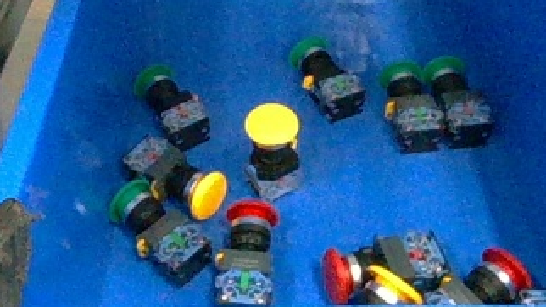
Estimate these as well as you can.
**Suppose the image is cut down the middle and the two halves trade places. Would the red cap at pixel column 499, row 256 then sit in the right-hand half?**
no

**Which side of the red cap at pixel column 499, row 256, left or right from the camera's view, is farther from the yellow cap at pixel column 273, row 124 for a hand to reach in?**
right

